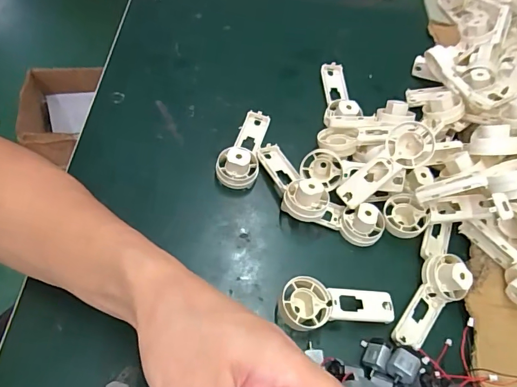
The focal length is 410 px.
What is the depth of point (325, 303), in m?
0.317
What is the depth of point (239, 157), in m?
0.390
